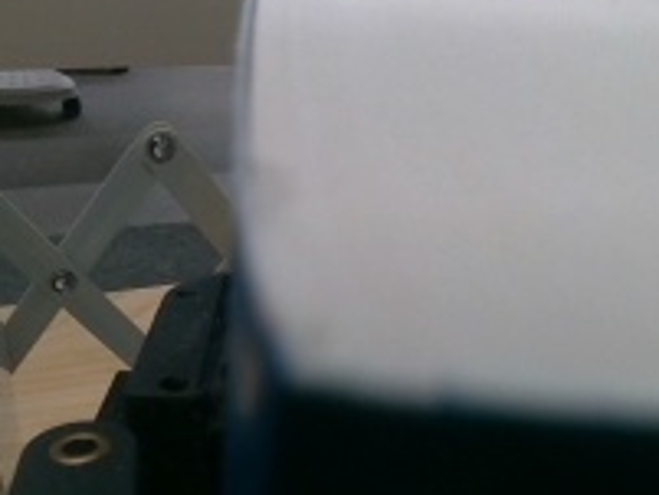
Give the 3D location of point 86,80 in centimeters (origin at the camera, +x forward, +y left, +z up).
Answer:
(208.6, 72.1, 49.4)

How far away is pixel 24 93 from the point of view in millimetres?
1751

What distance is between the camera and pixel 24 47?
50.95 inches

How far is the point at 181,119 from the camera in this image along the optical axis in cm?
196.1

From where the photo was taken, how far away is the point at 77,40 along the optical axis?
132.1cm

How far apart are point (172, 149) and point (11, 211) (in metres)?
0.055

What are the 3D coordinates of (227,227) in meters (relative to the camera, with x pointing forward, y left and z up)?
(0.256, 0.037, 0.007)

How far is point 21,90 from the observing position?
68.46 inches

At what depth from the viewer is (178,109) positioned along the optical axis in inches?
78.96

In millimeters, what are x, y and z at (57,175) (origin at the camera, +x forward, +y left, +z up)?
(1641, 642, 169)

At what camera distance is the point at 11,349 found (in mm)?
248

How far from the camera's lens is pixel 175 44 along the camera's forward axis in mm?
1398

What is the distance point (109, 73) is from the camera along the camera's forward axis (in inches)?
83.90
